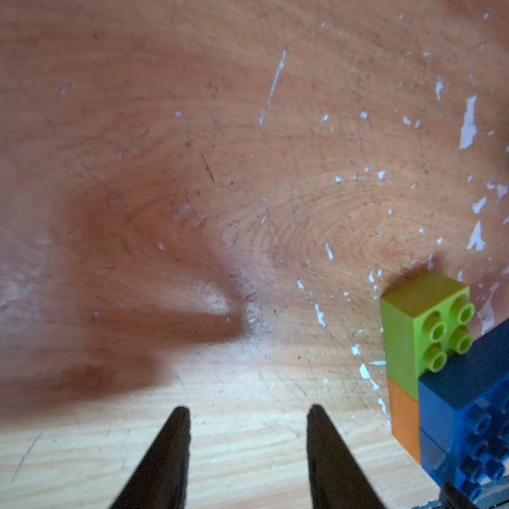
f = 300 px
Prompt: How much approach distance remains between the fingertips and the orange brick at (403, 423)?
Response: 4.4 centimeters.

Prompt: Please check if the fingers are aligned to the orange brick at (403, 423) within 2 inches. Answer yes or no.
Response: No.

